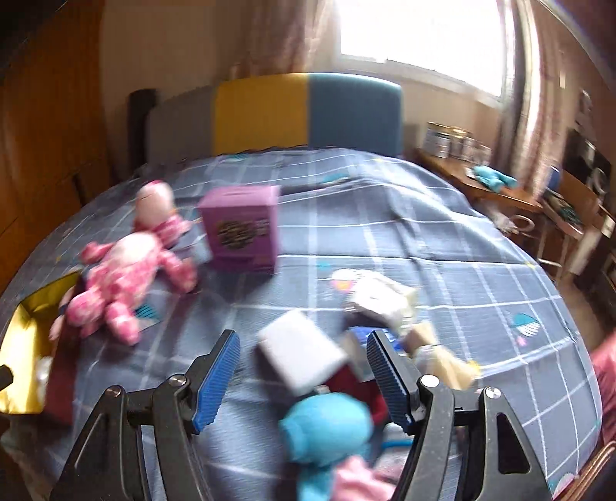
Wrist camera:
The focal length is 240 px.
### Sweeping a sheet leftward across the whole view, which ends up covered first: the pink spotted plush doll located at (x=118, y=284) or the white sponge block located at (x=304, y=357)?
the white sponge block

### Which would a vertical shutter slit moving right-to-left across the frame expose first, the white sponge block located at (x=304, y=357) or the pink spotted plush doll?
the white sponge block

